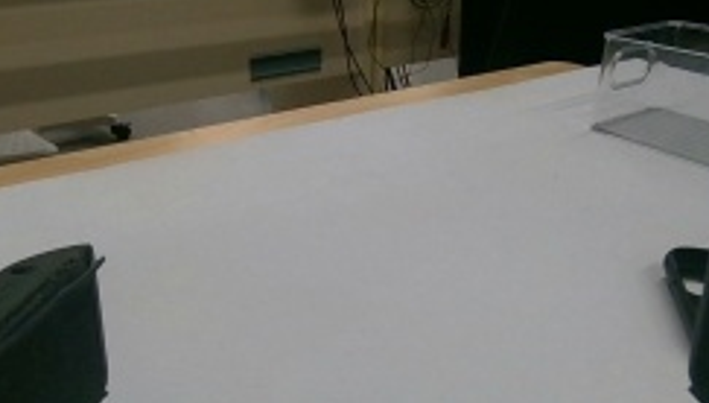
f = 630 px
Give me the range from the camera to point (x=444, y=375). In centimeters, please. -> 24.0 cm.
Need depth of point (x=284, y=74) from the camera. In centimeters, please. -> 167.2 cm.
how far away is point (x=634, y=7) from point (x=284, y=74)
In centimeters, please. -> 85.3 cm.
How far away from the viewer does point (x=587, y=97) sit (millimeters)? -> 591 mm.
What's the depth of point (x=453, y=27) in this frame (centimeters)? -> 191.8 cm.
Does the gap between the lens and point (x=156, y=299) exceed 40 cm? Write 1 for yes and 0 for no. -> 0
